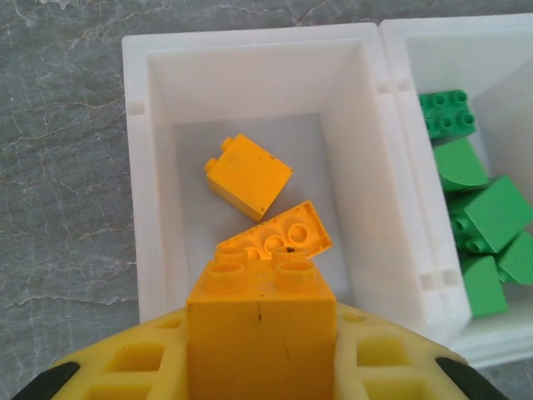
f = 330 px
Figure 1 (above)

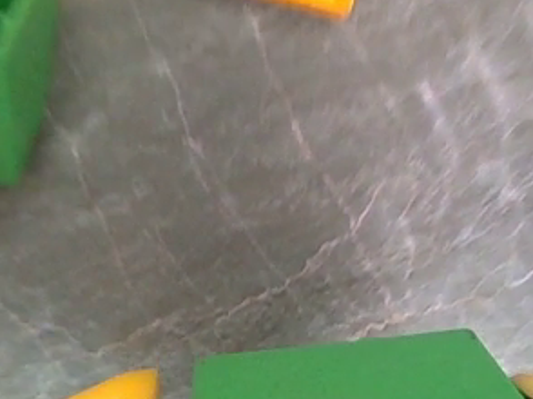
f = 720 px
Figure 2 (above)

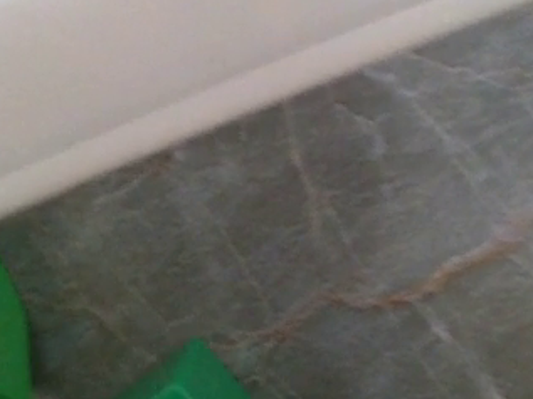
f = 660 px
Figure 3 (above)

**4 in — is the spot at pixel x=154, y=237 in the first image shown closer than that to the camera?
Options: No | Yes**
No

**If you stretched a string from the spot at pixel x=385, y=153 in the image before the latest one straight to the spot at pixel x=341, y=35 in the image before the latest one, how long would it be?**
1 in

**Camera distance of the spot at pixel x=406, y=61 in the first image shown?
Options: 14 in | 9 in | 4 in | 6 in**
6 in

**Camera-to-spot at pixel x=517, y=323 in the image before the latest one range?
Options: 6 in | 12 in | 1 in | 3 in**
6 in

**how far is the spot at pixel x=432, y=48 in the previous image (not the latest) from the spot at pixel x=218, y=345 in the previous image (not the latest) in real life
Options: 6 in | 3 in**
3 in

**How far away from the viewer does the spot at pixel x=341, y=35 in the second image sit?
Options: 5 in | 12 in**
5 in

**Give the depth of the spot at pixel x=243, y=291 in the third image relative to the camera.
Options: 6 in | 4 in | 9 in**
4 in

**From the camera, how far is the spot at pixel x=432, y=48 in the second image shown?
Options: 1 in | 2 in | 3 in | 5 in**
5 in

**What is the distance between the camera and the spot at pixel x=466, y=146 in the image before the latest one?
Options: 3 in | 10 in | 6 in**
6 in

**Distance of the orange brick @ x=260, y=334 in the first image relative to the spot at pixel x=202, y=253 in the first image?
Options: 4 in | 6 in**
6 in

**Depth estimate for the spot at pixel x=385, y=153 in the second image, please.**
5 in

